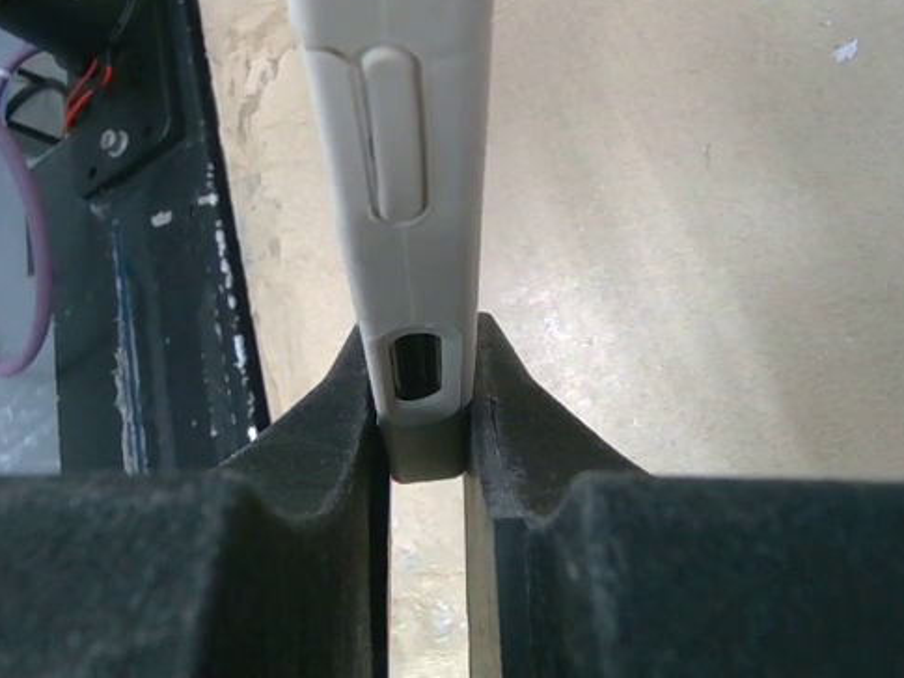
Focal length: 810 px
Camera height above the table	9.0 in
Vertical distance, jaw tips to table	4.2 in
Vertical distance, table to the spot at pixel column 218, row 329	0.0 in
